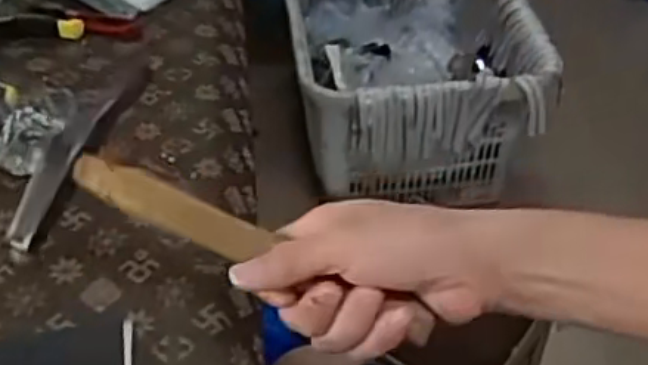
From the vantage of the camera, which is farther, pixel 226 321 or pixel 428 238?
pixel 226 321

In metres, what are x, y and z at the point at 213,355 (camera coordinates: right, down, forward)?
(-0.066, 0.104, 0.510)

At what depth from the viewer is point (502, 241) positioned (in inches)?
16.80

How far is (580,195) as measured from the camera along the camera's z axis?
2.184 m

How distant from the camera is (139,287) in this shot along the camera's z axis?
1.791ft

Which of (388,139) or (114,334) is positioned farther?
(388,139)

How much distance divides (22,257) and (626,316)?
0.329m

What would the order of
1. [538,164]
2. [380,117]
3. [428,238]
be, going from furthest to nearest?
[538,164] → [380,117] → [428,238]

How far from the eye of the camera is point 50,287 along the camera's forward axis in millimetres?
548

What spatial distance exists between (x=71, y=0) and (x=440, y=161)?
0.864 meters

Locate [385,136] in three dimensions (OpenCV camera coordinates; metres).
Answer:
(0.106, -0.078, 1.414)

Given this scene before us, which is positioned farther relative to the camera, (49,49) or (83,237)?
(49,49)

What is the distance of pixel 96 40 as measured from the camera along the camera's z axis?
2.458ft

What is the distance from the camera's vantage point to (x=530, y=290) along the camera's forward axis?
0.439 m

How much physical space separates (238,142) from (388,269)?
27.9cm

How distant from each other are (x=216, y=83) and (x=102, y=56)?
4.15 inches

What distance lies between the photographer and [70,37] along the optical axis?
0.749 metres

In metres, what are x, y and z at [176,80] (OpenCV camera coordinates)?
(-0.123, -0.085, 0.703)

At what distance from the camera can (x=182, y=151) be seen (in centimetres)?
64.4

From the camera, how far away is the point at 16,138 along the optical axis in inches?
24.84

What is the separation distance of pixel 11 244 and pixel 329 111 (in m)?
0.896

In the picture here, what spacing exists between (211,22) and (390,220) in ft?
1.313

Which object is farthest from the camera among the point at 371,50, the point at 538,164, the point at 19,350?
the point at 538,164
